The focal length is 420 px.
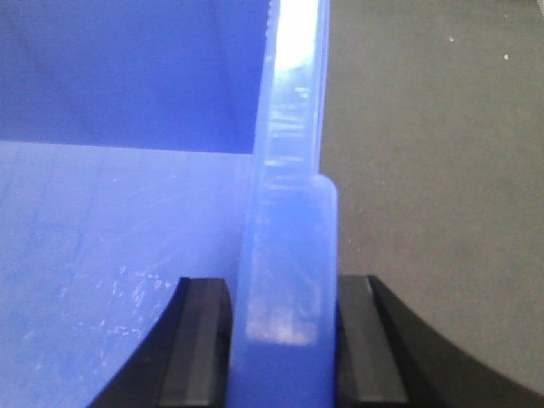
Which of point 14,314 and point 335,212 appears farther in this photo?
point 14,314

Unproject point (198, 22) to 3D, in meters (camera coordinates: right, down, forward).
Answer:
(-0.037, -0.086, 0.213)

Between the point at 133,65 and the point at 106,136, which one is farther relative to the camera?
the point at 106,136

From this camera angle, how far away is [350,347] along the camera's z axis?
83mm

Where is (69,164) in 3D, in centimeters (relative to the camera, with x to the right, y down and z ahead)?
(-15.0, -2.0, 31.4)

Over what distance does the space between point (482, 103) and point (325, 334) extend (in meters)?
0.660

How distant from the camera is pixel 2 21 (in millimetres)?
188

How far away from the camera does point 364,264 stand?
0.481 metres

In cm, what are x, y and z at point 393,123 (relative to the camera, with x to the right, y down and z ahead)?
(18.0, -9.9, 61.6)

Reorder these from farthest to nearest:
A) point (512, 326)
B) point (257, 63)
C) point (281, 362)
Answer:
point (512, 326) > point (257, 63) > point (281, 362)

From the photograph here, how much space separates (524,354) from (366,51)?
19.76 inches

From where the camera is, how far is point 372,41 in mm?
725

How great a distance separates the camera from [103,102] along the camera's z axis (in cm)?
27.5

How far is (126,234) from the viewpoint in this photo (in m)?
0.274

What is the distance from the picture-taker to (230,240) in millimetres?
303

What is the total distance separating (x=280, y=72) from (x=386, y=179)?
471 millimetres

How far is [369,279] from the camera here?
0.344ft

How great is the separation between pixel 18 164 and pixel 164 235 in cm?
13.4

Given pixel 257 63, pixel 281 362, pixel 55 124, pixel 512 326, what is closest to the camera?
pixel 281 362

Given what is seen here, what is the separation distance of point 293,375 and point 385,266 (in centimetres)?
41.6

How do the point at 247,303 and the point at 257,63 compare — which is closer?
the point at 247,303

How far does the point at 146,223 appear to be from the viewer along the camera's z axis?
0.914ft
